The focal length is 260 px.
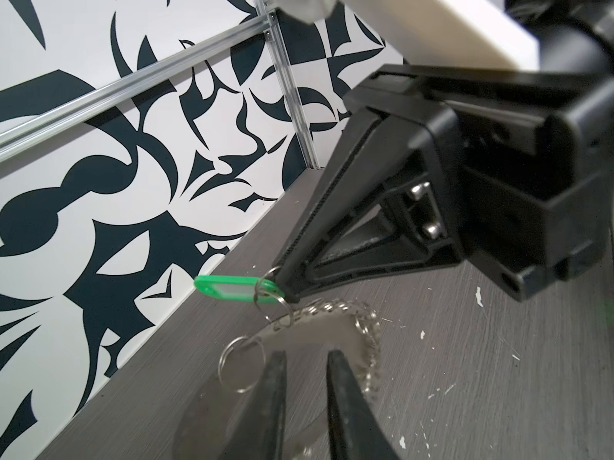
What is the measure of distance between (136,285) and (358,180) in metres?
0.628

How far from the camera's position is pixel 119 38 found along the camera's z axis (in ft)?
1.492

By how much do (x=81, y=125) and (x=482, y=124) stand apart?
597 millimetres

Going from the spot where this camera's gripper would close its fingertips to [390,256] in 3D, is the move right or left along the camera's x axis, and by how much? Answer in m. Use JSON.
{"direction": "right", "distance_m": 0.039}

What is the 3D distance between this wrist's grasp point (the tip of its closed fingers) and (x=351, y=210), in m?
0.057

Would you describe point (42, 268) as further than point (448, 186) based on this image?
Yes

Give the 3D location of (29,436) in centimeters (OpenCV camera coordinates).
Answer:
(-50.1, 34.7, 47.4)

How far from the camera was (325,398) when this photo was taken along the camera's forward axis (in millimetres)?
389

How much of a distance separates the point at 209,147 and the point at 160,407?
0.517 meters

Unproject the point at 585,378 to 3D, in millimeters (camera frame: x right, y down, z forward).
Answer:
(336, 168, 320)

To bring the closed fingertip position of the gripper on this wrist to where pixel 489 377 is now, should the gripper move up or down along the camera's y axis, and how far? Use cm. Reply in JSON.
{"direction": "down", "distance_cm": 13.5}

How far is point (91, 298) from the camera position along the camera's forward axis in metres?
0.507

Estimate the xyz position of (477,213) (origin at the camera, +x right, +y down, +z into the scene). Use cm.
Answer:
(6.4, -0.6, 9.6)

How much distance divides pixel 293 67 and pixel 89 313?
755mm

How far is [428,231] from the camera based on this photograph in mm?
103

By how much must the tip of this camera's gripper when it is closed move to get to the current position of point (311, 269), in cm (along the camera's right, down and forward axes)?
(0.4, -3.2, 1.5)

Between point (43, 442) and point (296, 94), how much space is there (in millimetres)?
942

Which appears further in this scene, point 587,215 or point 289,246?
point 289,246

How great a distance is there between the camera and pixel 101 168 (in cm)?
47.9

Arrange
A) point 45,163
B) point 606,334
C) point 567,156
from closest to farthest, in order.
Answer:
1. point 567,156
2. point 606,334
3. point 45,163

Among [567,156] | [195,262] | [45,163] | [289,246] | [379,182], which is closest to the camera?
[567,156]

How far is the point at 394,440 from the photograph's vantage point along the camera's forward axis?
13.15 inches

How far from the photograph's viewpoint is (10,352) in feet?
1.426

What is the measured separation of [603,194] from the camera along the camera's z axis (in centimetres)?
6.8

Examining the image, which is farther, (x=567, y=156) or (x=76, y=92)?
(x=76, y=92)

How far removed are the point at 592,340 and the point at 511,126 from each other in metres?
0.445

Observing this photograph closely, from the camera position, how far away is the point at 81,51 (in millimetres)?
420
